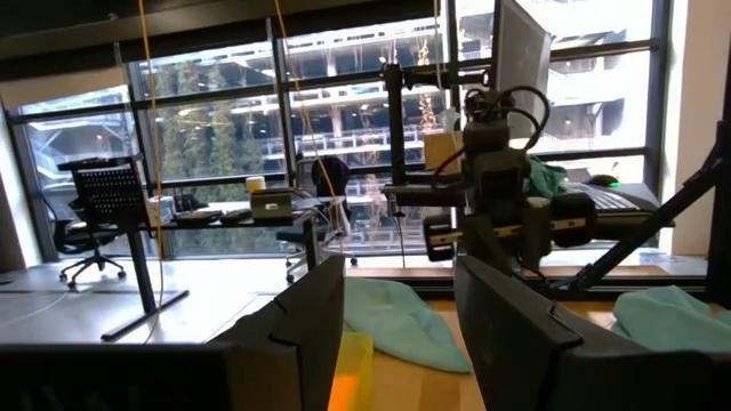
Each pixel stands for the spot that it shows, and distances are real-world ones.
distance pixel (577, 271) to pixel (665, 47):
10.2 ft
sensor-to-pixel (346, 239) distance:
11.4 ft
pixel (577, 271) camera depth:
2.4 ft
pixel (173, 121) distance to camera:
11.9 ft
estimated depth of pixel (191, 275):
11.7 ft
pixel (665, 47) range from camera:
9.2 ft
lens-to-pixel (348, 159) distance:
11.1 ft
